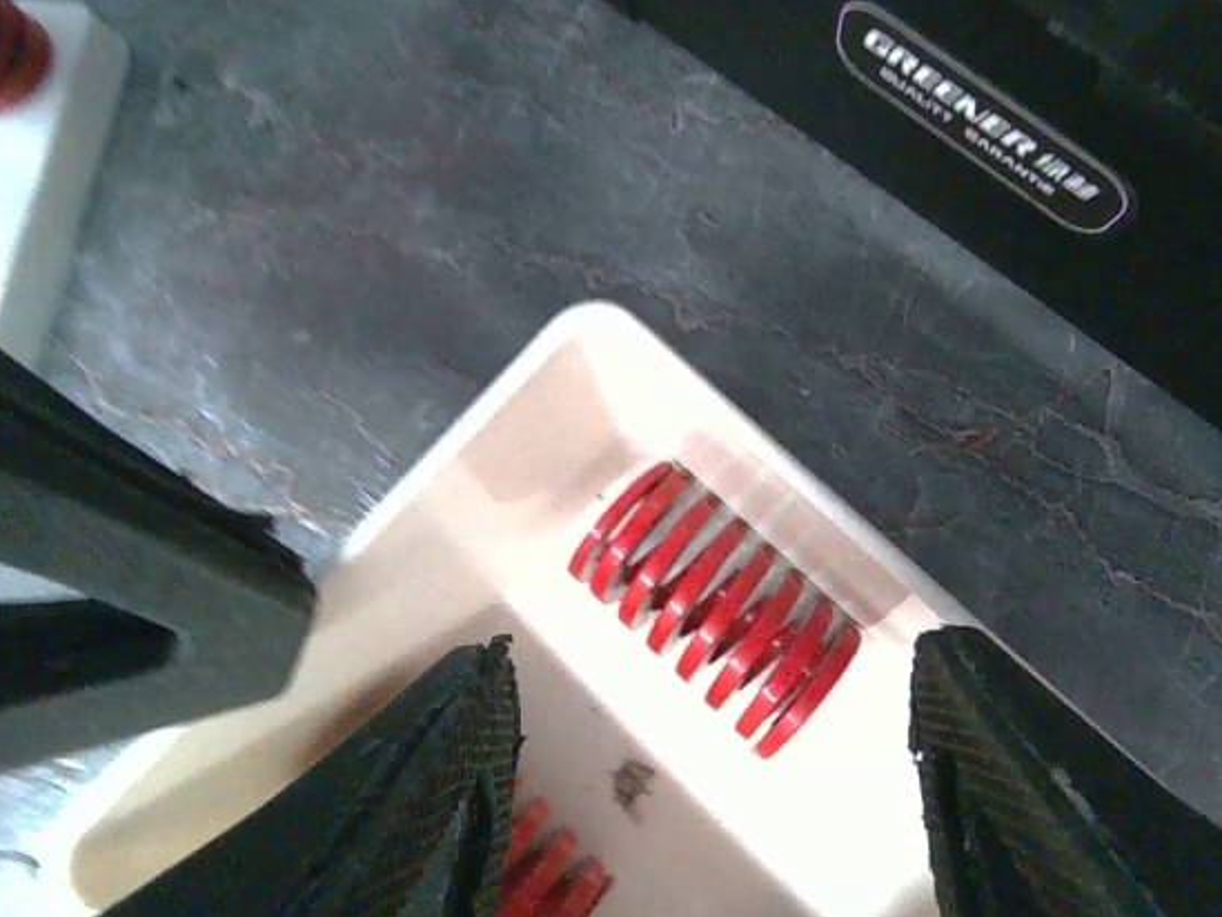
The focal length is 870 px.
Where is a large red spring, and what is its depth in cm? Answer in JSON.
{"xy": [682, 564], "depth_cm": 15.4}
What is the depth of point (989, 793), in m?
0.069
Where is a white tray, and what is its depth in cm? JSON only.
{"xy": [806, 831], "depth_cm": 16.9}
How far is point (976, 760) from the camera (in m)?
0.072
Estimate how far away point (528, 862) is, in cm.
15.5
